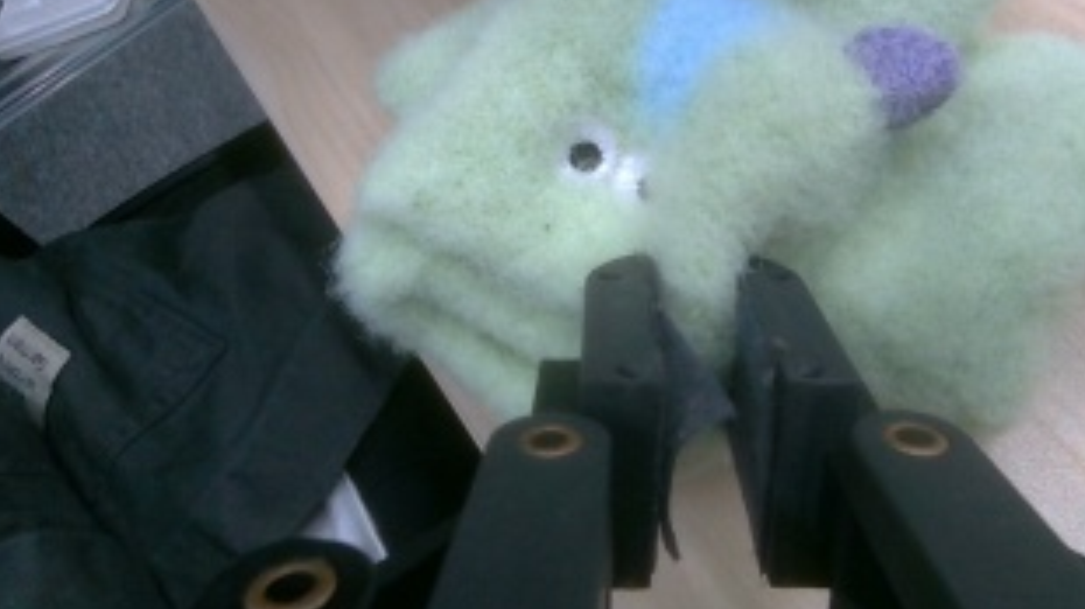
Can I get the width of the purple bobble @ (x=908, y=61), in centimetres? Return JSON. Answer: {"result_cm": 1}
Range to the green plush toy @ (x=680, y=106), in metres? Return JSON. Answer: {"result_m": 0.10}
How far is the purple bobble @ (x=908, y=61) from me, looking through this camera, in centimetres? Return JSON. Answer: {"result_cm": 10}
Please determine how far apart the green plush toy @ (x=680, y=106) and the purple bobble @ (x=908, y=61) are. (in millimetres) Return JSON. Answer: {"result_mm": 30}
